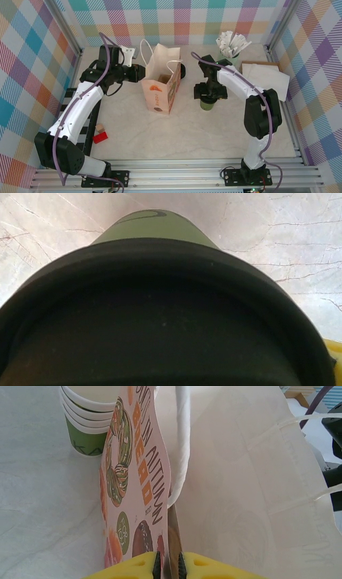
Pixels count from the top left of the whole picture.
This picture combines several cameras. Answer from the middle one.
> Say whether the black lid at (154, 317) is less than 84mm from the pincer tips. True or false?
true
